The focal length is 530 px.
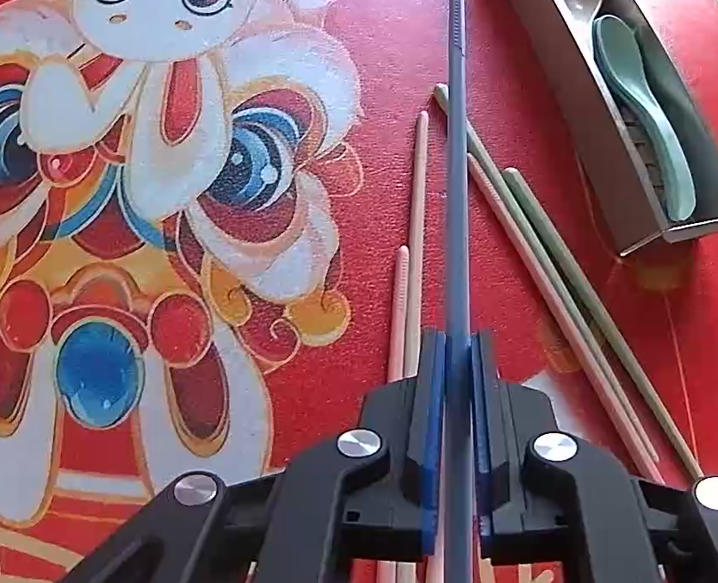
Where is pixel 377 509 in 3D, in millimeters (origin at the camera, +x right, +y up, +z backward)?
(2, -33, -77)

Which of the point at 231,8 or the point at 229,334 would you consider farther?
the point at 231,8

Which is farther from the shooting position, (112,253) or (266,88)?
(266,88)

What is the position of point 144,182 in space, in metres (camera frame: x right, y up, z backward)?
(-0.091, 0.042, -0.206)

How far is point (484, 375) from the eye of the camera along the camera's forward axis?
102 mm

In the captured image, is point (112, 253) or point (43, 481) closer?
point (43, 481)

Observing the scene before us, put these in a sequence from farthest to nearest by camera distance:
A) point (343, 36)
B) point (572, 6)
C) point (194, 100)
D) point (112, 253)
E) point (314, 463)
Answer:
point (572, 6), point (343, 36), point (194, 100), point (112, 253), point (314, 463)

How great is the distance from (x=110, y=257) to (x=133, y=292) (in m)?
0.02

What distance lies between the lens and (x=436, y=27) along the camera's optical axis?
0.915ft

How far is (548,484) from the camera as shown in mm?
75

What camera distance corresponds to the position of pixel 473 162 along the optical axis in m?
0.25

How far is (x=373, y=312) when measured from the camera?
217 millimetres

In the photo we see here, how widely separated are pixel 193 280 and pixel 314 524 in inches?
5.82

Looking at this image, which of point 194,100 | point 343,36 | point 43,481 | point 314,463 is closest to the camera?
point 314,463

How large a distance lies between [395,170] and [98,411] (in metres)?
0.17

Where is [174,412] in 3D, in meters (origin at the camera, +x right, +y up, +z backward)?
(-0.069, -0.045, -0.184)

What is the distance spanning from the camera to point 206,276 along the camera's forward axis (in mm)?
203

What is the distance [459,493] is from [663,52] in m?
0.32

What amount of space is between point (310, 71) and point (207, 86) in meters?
0.05

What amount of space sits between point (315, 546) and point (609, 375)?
0.685ft

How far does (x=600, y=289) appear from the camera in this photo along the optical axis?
0.25 meters

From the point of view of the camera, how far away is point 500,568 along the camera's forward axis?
19.6 cm

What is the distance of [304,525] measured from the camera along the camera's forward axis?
0.226ft
